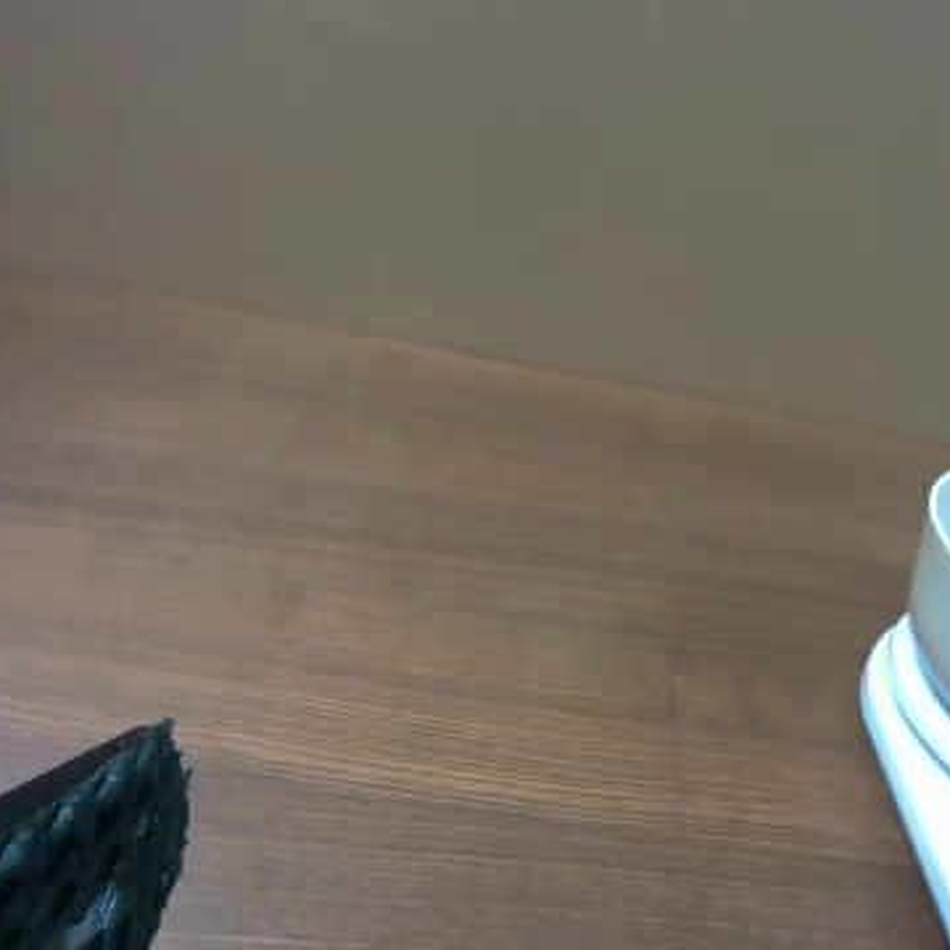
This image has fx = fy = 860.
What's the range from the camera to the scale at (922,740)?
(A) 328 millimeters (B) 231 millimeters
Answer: A
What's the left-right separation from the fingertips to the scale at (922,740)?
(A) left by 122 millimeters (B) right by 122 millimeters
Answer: B
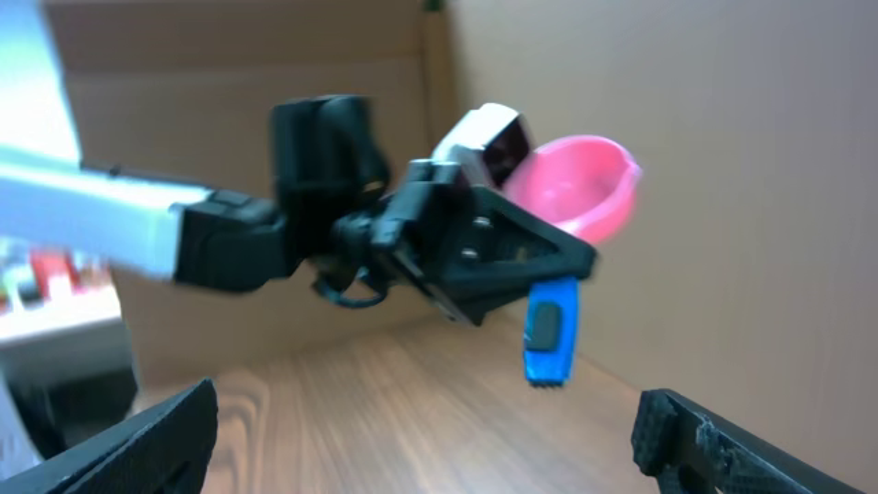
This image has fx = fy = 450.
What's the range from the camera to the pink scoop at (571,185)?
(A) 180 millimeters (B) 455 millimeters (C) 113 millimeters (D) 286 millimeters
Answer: D
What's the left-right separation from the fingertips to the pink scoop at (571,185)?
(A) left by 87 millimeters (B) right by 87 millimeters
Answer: B
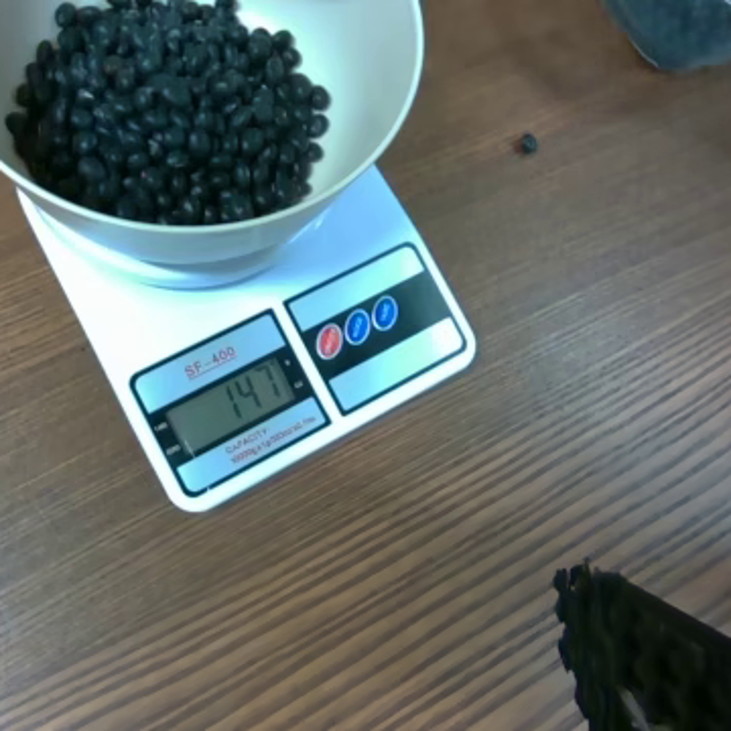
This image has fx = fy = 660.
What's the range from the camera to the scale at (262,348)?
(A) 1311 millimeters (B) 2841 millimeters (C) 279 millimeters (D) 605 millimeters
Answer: C
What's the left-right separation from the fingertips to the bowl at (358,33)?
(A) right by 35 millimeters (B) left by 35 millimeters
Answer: A
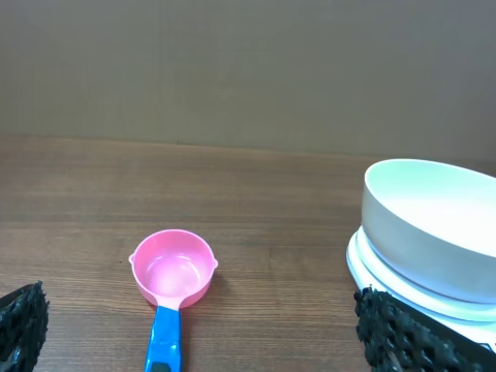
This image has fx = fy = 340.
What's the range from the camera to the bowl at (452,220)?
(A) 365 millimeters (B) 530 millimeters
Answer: A
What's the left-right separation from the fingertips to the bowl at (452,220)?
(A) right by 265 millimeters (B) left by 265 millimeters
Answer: A
